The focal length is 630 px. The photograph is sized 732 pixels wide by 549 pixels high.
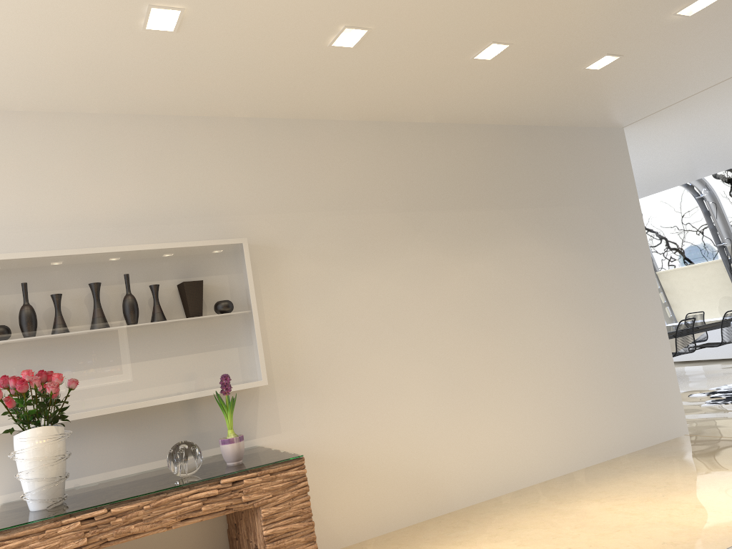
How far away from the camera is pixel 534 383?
5.03 m

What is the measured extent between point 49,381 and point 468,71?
10.1 feet

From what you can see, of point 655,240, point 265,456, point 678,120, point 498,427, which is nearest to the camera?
point 265,456

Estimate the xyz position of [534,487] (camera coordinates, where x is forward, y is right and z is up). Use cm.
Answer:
(477, 127, -161)

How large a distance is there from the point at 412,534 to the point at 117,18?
135 inches

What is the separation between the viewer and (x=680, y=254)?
11552 mm

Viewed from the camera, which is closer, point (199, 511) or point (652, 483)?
point (199, 511)

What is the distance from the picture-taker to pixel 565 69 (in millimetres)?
4374

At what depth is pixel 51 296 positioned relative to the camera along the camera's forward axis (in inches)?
134

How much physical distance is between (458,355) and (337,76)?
219 cm

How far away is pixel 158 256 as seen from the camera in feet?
12.1

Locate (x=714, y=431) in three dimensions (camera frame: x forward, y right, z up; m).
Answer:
(5.67, 3.12, -1.40)

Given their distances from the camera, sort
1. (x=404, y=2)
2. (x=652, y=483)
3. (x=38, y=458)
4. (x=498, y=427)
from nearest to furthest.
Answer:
(x=38, y=458)
(x=404, y=2)
(x=652, y=483)
(x=498, y=427)

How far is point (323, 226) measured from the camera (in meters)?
4.42

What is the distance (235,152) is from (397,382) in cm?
193

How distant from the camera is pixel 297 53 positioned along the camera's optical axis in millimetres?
3504

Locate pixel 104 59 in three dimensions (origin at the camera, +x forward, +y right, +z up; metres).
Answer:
(3.23, -1.34, 1.10)

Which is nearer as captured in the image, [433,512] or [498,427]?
[433,512]

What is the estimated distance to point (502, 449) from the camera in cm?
478

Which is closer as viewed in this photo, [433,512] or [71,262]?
[71,262]

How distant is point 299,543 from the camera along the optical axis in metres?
3.19

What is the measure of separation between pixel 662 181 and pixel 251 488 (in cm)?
814

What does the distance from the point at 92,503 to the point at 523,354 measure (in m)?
3.33
